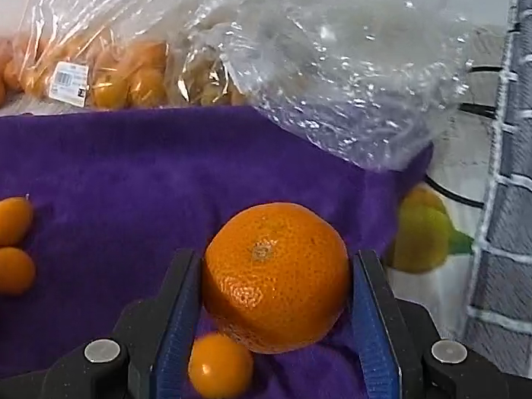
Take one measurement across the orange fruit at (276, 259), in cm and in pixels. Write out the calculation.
Physical size ≈ 3.9 cm
Opposite edges: (276, 202), (276, 352)
Apparent size = 352 - 202 = 150 px
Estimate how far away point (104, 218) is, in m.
0.306
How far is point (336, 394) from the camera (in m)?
0.184
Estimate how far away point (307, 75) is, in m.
0.319
